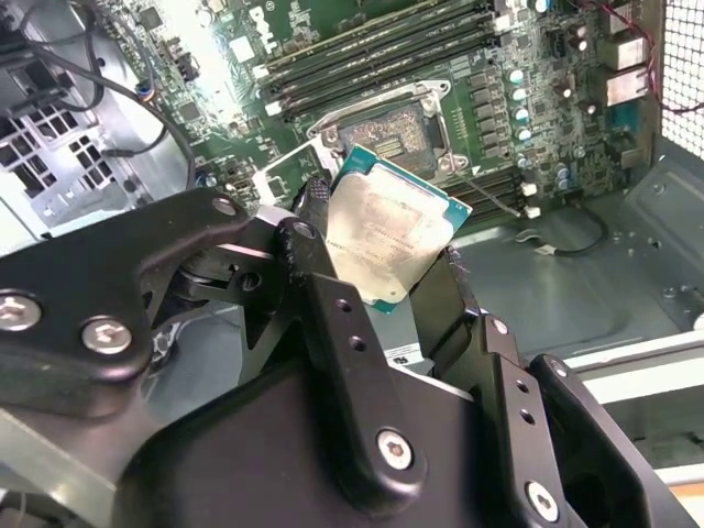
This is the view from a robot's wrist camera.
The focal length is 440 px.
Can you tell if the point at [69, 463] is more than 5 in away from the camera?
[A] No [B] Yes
A

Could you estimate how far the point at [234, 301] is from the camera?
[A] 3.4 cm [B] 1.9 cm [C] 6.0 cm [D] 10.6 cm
D

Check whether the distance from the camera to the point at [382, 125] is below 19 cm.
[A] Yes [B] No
B

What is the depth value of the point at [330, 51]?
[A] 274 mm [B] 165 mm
A

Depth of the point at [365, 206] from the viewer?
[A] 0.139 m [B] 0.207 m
A

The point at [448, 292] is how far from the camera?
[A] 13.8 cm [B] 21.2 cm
A

